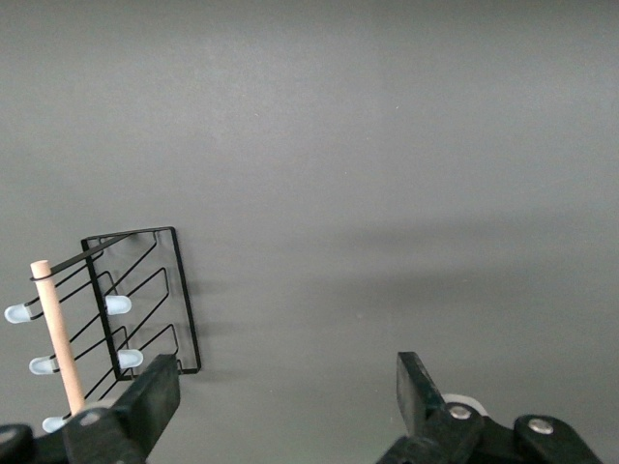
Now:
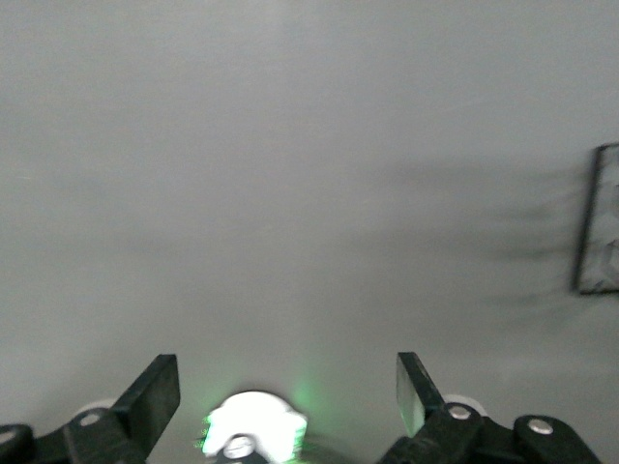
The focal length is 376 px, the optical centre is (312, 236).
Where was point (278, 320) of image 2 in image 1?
[368, 418]
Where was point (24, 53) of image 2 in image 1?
[112, 154]
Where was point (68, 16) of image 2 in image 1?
[164, 117]
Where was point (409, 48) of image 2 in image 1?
[504, 134]
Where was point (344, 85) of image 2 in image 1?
[442, 170]
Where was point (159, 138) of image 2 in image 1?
[247, 230]
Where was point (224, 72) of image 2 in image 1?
[322, 163]
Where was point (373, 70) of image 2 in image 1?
[470, 154]
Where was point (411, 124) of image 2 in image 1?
[508, 203]
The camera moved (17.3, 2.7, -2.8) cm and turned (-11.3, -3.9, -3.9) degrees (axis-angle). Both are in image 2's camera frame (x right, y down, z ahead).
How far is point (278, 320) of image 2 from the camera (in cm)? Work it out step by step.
In image 1: (368, 418)
Lens distortion: small
Corrected for the turn = (368, 418) rotated by (11.3, 3.9, 3.9) degrees = (380, 339)
Shift in x = 380 - 278 = 102 px
Pixels from centre = 380 - 312 = 68 px
Depth = (focal length * move right - pixels from centre * move ahead) / shift = (376 * 17.3 - 68 * (-2.8)) / 102 = (6504.8 - (-190.4)) / 102 = 6695.2 / 102 = 65.6 cm
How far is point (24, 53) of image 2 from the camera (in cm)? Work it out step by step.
In image 1: (112, 154)
Lens distortion: small
Corrected for the turn = (112, 154) rotated by (11.3, 3.9, 3.9) degrees = (140, 63)
Shift in x = 140 - 24 = 116 px
Pixels from centre = 140 - 312 = -172 px
Depth = (focal length * move right - pixels from centre * move ahead) / shift = (376 * 17.3 - (-172) * (-2.8)) / 116 = (6504.8 - 481.6) / 116 = 6023.2 / 116 = 51.9 cm
